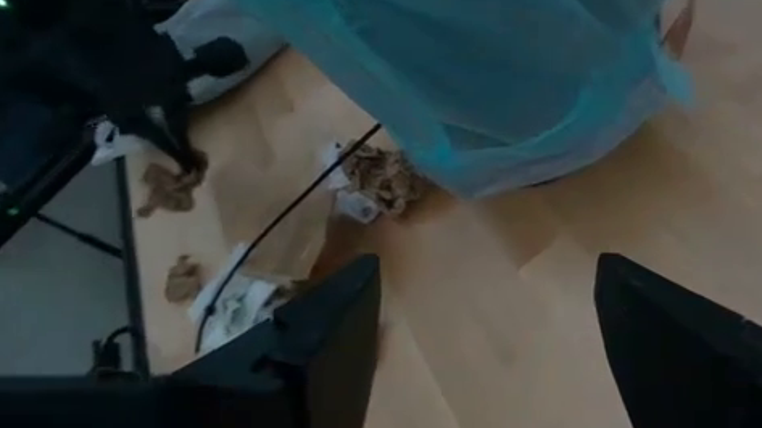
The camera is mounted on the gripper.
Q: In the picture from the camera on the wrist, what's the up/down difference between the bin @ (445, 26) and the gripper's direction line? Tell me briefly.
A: Roughly 0.044m up.
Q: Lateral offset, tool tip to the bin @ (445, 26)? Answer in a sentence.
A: It's 0.007m left.
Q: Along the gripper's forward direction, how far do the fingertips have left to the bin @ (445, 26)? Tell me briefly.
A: Still 0.116m.
